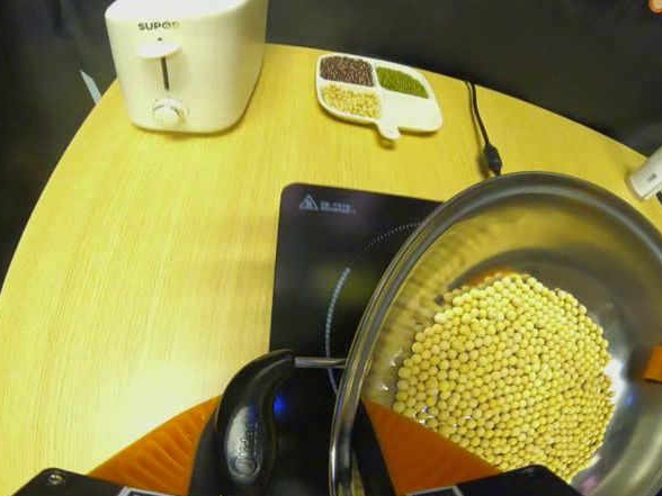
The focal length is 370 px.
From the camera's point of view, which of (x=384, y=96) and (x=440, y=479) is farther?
(x=384, y=96)

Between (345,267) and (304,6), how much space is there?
42.3 centimetres

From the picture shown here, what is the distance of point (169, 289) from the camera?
8.84 inches

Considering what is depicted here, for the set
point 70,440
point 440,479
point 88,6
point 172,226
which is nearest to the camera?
point 440,479

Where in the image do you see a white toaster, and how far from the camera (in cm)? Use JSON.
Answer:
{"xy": [187, 45], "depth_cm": 20.3}

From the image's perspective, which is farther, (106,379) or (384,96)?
(384,96)

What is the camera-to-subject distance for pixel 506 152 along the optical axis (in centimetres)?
38.5

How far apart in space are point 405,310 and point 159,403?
0.16m

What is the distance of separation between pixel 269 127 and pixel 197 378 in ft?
0.85

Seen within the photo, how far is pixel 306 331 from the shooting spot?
217 mm

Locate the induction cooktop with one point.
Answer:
(324, 264)

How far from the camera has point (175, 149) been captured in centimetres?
28.9

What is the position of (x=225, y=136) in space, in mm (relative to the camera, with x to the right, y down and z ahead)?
(-96, -118, 309)

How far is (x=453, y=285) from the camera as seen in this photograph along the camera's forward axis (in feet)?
0.67

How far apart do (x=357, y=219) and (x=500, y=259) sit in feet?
0.36

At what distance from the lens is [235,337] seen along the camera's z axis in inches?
8.60

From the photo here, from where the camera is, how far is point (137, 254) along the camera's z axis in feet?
0.76

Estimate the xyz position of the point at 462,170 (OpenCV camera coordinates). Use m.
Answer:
(0.137, -0.090, 0.346)

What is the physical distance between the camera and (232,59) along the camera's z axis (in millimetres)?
231
